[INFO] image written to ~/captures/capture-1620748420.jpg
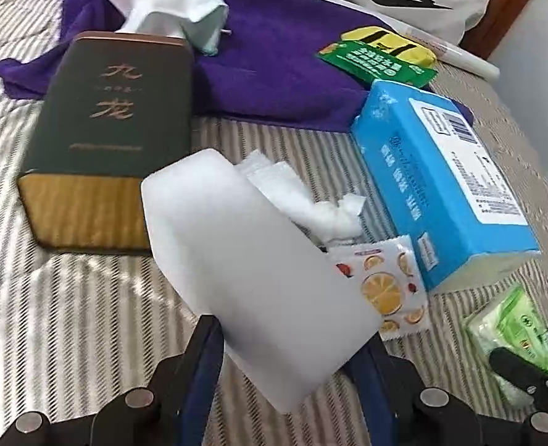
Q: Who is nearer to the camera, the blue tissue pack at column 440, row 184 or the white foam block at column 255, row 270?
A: the white foam block
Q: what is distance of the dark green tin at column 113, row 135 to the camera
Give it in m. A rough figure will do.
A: approx. 0.15 m
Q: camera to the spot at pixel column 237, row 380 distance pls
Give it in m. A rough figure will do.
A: approx. 0.17 m
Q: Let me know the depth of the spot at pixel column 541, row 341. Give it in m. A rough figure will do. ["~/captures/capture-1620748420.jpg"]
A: approx. 0.20 m
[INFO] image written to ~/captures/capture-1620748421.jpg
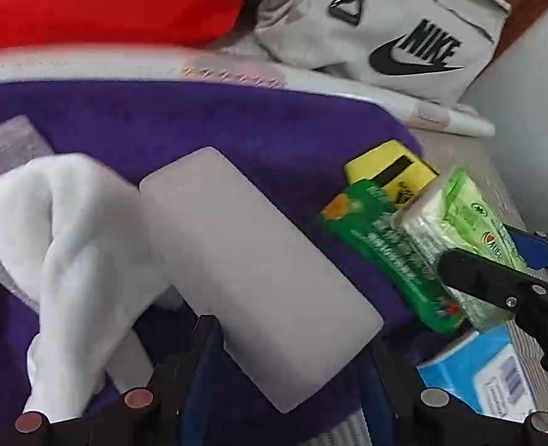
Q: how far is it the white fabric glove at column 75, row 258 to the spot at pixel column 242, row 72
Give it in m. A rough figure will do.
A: approx. 0.19 m
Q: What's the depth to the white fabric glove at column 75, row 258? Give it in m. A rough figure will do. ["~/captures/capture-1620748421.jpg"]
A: approx. 0.12 m
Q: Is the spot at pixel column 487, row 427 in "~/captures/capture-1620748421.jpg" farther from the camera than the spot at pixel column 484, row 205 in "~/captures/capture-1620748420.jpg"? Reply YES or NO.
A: NO
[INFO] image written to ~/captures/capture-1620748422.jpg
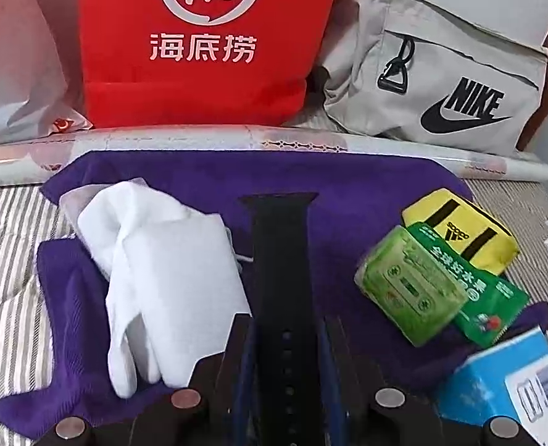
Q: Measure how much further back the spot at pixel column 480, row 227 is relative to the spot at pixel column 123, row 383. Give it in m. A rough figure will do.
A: approx. 0.12 m
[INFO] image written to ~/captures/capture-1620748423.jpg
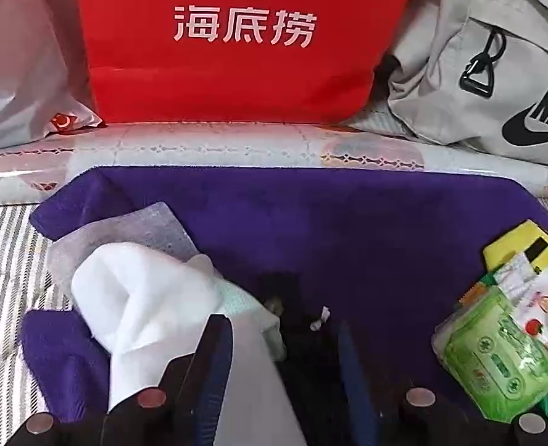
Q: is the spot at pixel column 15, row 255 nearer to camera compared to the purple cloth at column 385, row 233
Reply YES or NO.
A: YES
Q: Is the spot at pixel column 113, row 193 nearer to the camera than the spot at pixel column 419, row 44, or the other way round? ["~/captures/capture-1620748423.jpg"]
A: the spot at pixel column 113, row 193
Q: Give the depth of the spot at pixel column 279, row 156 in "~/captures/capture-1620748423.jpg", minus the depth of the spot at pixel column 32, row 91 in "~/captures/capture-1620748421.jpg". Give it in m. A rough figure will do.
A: 0.06 m
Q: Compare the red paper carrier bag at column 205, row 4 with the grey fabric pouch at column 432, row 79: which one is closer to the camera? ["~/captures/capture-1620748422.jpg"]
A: the red paper carrier bag
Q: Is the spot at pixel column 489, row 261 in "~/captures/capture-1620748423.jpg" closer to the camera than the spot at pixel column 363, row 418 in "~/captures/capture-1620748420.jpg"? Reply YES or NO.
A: NO
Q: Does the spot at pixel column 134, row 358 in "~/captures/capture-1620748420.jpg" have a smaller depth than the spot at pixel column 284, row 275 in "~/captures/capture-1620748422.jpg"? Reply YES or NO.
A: NO
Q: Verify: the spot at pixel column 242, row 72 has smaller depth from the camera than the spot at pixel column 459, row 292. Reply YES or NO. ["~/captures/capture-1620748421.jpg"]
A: NO
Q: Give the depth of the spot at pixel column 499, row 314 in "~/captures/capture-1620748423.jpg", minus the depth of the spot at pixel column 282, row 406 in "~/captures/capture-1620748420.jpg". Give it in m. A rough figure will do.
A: 0.07 m
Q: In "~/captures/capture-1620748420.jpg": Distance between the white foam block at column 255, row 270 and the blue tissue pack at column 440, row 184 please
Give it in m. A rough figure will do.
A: approx. 0.16 m
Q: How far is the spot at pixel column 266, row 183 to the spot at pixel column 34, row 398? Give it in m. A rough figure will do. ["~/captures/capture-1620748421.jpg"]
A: approx. 0.20 m
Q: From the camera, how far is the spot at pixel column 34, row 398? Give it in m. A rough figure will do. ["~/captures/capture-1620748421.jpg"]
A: approx. 0.10 m
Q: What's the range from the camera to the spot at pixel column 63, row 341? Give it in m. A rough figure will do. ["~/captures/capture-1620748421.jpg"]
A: approx. 0.10 m
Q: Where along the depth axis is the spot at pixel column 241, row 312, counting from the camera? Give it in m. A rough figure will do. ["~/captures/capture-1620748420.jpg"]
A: approx. 0.10 m
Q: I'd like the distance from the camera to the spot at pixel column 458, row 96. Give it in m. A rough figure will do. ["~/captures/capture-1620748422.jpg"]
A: approx. 0.38 m
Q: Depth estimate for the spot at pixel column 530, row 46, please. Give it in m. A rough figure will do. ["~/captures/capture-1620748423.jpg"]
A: approx. 0.25 m
